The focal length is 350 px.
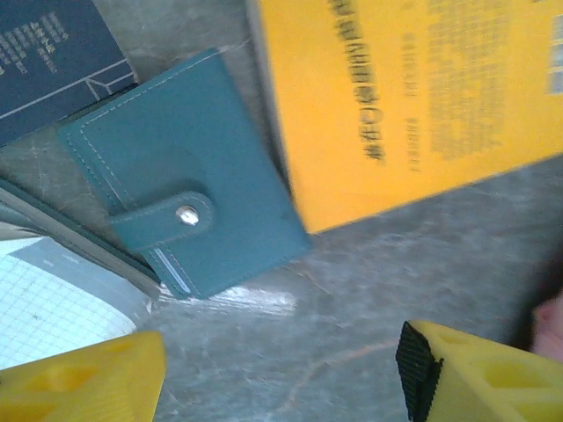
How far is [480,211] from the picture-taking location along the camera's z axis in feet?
0.809

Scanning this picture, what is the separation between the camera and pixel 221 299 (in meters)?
0.203

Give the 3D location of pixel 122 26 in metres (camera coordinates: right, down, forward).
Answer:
(-0.065, -0.077, 0.143)

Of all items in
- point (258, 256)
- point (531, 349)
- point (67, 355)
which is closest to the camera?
point (67, 355)

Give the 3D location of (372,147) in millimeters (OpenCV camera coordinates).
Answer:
(50, -34, 181)

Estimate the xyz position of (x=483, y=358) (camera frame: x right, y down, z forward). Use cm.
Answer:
(4.2, 3.0, 7.0)

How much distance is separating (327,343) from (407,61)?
184mm

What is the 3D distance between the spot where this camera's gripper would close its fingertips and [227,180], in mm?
84

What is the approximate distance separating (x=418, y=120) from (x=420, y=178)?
0.107 feet

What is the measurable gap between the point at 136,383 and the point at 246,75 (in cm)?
13.8

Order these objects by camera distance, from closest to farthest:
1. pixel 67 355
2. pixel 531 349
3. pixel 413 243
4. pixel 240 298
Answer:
1. pixel 67 355
2. pixel 240 298
3. pixel 413 243
4. pixel 531 349

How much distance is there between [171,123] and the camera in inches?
5.72

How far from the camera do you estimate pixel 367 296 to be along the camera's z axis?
0.785 ft

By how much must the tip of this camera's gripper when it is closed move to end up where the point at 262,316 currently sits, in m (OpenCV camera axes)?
(-0.010, 0.031, 0.123)

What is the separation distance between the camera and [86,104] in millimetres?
142

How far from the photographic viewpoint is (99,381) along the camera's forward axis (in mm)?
65

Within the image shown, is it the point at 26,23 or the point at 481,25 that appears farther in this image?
the point at 481,25

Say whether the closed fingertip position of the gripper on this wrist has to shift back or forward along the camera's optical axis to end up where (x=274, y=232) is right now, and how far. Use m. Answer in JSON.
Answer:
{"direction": "forward", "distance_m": 0.076}

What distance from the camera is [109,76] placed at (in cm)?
14.1

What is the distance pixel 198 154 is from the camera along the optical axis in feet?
0.499

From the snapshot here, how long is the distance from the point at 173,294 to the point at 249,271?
0.041 metres

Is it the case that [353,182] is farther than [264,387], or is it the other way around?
[264,387]

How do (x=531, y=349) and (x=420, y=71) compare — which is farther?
(x=531, y=349)

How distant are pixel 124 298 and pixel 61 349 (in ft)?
0.129

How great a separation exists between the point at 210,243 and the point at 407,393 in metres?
0.108

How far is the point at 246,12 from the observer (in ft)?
0.513

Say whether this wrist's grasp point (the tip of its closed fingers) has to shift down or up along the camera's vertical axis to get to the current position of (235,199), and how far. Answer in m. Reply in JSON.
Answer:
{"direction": "up", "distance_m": 0.041}
